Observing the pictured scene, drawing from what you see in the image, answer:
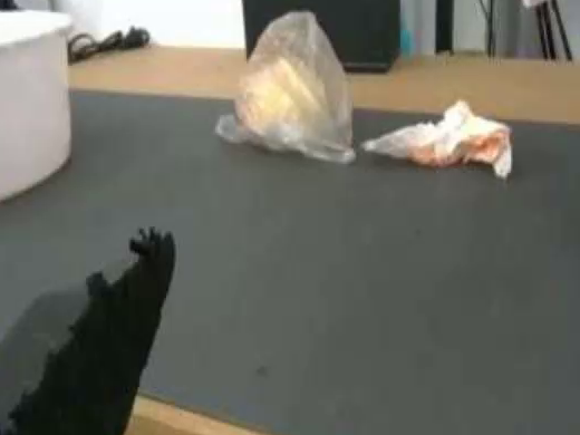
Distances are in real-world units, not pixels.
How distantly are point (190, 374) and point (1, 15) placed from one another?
0.44 m

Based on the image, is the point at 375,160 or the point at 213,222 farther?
the point at 375,160

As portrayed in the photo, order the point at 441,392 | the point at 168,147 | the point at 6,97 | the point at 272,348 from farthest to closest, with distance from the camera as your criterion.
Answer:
the point at 168,147 → the point at 6,97 → the point at 272,348 → the point at 441,392

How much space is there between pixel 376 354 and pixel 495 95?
0.42m

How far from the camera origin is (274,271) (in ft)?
1.08

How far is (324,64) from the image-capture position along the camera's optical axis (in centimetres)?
47.9

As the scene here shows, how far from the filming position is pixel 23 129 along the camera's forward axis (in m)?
0.45

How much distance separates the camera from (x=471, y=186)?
1.305 ft

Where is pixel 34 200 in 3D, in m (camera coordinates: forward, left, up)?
(0.451, 0.197, 0.009)

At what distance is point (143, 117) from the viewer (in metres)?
0.61

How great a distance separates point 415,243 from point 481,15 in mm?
1739

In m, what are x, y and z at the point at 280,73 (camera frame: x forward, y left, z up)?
(0.489, 0.006, 0.095)

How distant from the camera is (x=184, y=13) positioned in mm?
1017

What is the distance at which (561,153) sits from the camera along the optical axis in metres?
0.44

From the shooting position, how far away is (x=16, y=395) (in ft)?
0.26

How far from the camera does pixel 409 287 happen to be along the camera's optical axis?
30.1 cm

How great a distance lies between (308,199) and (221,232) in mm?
68

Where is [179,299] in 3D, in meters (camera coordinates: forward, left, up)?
(0.318, 0.062, -0.036)

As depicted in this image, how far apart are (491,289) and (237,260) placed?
155mm

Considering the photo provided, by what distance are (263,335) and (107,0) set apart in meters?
0.94

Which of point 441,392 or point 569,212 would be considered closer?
point 441,392

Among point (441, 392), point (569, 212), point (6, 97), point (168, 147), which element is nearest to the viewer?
point (441, 392)

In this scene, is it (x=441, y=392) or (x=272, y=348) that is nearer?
(x=441, y=392)
